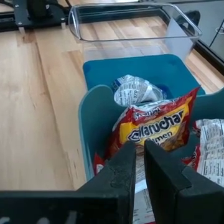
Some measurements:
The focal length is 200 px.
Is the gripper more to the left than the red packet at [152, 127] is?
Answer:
yes
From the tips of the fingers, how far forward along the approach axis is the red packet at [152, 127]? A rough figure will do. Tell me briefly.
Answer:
13 centimetres.
